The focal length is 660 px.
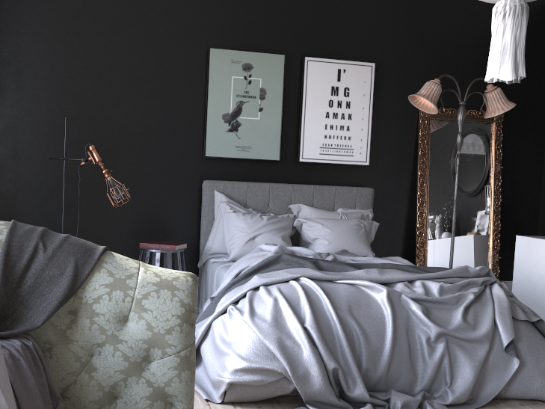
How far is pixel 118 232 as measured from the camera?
639 centimetres

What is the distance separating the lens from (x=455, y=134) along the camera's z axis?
284 inches

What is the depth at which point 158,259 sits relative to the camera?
5.74 metres

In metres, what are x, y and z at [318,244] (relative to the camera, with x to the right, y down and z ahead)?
(0.43, 0.38, 6.16)

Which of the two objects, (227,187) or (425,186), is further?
(425,186)

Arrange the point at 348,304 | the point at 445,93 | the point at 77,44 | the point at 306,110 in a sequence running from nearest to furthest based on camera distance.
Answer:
the point at 348,304 → the point at 77,44 → the point at 306,110 → the point at 445,93

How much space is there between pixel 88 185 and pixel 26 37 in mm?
1475

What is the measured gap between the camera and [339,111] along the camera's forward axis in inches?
270

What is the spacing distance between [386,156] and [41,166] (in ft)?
11.5

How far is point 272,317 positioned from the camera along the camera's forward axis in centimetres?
399

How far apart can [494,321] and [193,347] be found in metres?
2.54

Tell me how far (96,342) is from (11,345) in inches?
14.6

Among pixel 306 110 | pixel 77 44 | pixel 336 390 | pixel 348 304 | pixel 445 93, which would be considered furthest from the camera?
pixel 445 93

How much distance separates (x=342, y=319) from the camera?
13.4 ft

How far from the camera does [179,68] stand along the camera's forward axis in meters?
6.46

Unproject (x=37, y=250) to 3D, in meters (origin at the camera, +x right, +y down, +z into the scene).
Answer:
(-0.85, 0.17, 2.35)

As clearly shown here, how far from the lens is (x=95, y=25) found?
6.24m

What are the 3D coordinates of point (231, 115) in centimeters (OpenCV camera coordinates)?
(-41, -88, 657)

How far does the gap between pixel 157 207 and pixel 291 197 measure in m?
1.34

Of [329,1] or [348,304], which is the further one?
[329,1]

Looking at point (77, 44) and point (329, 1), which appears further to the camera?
point (329, 1)

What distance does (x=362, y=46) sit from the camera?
6.95 meters

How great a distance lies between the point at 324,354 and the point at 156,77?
3.63 metres
